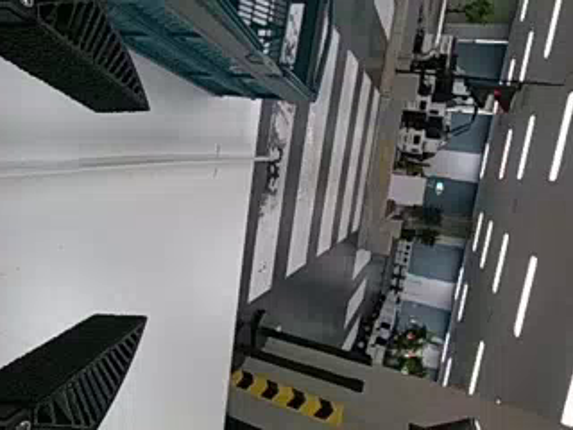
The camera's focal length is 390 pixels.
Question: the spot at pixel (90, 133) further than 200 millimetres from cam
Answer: Yep

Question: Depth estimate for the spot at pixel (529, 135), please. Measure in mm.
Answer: 7556 millimetres

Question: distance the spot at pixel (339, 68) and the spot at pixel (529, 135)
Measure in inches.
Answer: 223 inches

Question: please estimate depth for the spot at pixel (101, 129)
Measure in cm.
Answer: 41 centimetres

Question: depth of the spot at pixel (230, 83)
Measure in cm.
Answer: 51 centimetres

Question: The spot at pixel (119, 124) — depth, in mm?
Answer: 429 millimetres

